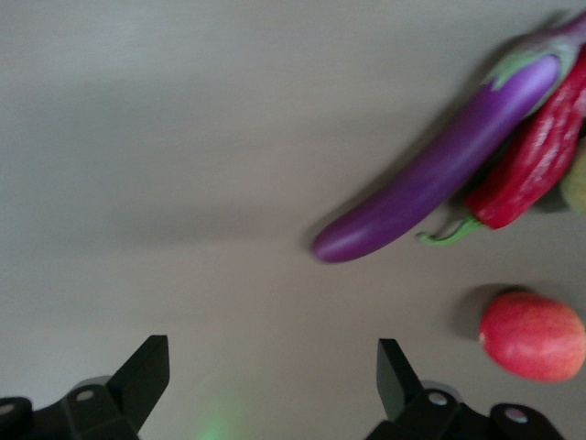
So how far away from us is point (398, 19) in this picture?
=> around 23.8cm
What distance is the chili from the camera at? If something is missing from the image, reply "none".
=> around 24.5cm
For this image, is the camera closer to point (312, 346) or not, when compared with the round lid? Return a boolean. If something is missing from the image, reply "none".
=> none
